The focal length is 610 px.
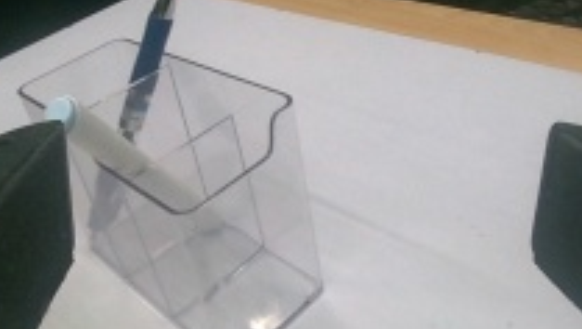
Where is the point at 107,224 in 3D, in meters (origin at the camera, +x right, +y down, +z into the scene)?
(-0.083, 0.027, 0.270)

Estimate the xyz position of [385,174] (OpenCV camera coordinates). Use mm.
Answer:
(52, 5, 346)

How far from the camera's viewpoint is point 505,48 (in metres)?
0.48

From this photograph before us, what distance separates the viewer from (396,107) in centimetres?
40.0

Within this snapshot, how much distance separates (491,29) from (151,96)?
1.103ft

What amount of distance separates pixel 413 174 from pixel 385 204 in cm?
2.9

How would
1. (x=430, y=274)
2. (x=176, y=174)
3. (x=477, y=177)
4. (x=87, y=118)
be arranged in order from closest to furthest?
(x=87, y=118) < (x=176, y=174) < (x=430, y=274) < (x=477, y=177)

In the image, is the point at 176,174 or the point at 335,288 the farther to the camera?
the point at 335,288

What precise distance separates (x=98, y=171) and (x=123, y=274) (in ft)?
0.26

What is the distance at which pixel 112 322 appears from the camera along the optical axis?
288 mm

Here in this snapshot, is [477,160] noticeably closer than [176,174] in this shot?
No

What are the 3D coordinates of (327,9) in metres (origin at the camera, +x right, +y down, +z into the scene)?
(0.035, -0.153, 0.594)

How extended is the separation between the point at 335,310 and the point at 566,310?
9.3 centimetres

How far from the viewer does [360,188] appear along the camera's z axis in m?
0.34

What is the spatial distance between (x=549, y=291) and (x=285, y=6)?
1.381 feet

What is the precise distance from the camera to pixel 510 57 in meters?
0.47

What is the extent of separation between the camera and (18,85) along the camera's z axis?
518mm

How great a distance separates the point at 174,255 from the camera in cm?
22.7

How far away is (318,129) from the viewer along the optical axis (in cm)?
39.4

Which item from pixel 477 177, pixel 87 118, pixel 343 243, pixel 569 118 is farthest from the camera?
pixel 569 118

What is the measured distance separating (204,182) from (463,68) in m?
0.24

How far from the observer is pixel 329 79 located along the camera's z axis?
0.44 m

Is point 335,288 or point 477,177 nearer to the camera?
point 335,288
